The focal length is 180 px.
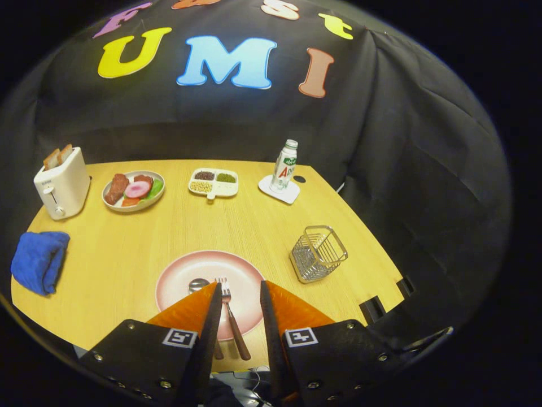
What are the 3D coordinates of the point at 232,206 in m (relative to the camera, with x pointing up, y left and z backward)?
(-0.008, 0.107, -0.509)

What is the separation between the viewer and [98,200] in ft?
1.184

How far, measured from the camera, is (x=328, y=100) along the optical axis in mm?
703

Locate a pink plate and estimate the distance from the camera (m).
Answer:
[193, 271], 0.297 m

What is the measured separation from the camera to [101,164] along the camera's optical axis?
0.512 m

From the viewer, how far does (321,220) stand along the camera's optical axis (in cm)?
56.3

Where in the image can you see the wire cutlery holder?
(318, 254)

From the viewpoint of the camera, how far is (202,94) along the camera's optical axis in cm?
53.5

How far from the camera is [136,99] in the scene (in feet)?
1.446

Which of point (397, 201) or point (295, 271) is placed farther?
point (397, 201)

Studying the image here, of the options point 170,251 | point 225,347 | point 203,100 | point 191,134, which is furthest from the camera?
point 191,134

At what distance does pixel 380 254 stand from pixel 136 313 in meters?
0.637

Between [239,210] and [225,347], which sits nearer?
[225,347]

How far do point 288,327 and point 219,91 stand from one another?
2.465 ft

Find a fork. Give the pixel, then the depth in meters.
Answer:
(232,321), 0.223 meters

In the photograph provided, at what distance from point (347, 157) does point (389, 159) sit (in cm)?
24.6

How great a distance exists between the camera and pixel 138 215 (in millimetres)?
373

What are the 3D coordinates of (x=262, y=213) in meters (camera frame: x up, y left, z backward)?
(-0.033, 0.024, -0.514)

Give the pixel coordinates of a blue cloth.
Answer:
(39,262)

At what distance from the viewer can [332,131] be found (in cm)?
81.0

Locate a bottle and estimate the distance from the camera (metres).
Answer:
(285, 167), 0.583 metres

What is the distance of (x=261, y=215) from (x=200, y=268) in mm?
249

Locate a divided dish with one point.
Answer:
(213,182)
